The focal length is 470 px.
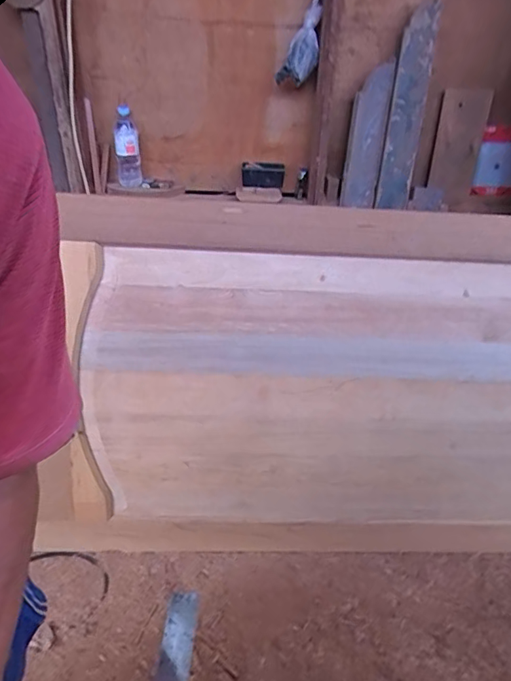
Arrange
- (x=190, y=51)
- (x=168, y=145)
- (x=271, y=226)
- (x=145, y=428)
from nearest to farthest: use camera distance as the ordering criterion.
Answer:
1. (x=271, y=226)
2. (x=145, y=428)
3. (x=190, y=51)
4. (x=168, y=145)

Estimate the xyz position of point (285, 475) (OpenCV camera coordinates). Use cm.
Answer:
(7.6, 34.5, 121.2)

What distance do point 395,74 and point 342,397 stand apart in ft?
2.821

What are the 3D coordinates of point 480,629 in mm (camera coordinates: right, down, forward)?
(526, 676, 1104)

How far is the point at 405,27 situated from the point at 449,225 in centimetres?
56.5

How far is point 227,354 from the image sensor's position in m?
1.101

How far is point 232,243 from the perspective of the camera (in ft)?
3.295

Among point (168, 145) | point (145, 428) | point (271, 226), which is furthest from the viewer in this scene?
point (168, 145)

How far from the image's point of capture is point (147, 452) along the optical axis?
1162 millimetres

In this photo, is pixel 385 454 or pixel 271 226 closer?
pixel 271 226

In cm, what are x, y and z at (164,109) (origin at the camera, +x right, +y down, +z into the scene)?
(-26.6, -67.2, 137.4)

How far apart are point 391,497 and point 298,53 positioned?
118.2 centimetres

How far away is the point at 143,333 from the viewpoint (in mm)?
1054

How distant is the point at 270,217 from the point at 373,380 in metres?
0.462

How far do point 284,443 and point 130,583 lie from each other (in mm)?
522

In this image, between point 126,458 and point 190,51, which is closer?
point 126,458

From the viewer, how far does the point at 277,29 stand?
123.6 centimetres

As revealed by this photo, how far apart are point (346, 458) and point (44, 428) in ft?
3.176

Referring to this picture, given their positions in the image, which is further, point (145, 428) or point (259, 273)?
point (145, 428)

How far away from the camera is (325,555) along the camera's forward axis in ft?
4.177

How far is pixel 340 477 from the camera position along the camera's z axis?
1.219 metres

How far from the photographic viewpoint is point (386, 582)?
1221mm

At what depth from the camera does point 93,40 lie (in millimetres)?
1283
